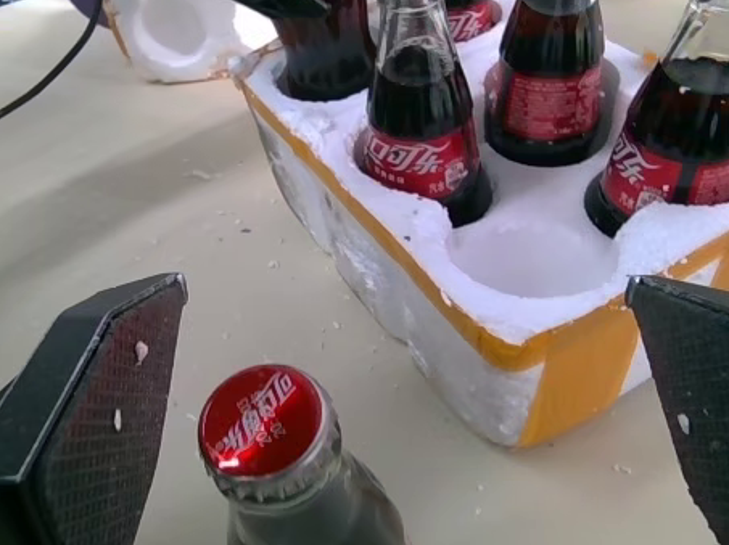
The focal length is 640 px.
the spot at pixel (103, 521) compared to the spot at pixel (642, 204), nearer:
the spot at pixel (103, 521)
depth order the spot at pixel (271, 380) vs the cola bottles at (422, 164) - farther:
the cola bottles at (422, 164)
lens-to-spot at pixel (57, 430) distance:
6 cm
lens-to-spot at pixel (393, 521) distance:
17 cm
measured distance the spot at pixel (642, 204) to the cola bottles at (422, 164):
9 cm
